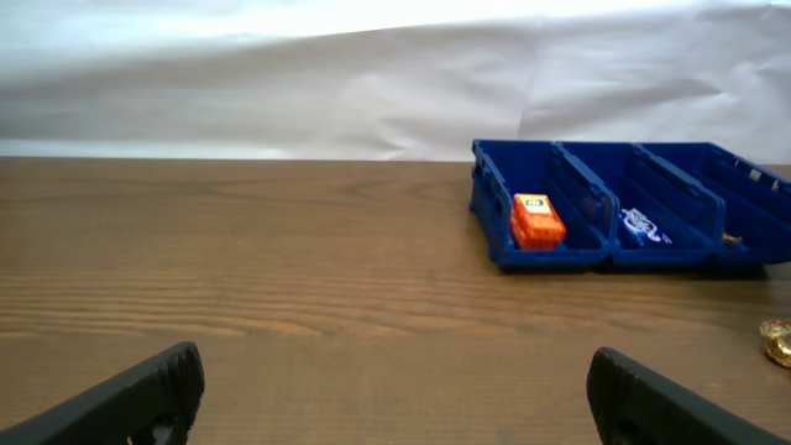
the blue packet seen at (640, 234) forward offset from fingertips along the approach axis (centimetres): 29
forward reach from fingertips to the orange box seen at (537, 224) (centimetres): 28
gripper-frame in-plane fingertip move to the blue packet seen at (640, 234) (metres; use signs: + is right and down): [+0.23, +0.11]
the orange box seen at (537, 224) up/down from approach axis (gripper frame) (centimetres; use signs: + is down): +10
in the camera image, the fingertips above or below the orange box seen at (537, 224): below
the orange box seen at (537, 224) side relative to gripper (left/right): right
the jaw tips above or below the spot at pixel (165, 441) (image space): above
